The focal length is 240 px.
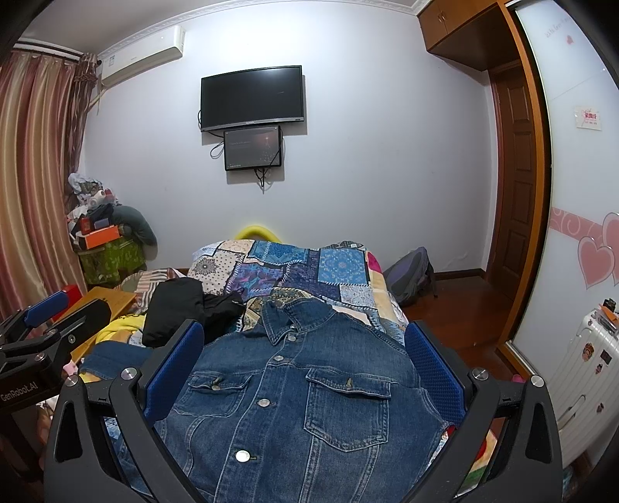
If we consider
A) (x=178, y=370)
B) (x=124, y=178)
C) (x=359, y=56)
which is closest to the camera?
(x=178, y=370)

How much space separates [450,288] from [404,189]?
0.933m

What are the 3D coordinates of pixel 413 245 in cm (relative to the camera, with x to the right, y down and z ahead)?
(91.1, -9.8, 180.1)

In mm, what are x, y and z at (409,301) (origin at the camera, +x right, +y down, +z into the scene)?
(762, 312, 1545)

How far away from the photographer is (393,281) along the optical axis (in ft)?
5.129

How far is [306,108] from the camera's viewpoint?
4.610 feet

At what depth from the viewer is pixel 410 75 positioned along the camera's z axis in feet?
4.248

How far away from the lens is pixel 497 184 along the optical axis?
1.539 m

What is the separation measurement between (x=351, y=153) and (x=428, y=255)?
107.5 centimetres

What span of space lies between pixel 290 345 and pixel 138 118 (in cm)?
200.5

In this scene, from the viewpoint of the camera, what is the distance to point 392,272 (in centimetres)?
162.4

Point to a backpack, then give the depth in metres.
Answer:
(410, 275), 1.529 metres

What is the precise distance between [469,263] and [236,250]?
2.119m

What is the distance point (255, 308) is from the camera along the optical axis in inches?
24.21

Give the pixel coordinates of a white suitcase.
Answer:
[584,372]

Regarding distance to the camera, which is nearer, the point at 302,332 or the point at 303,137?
the point at 302,332

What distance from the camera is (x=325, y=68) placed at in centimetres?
129.1

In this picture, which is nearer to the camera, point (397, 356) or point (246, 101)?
point (397, 356)

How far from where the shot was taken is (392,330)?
488 millimetres
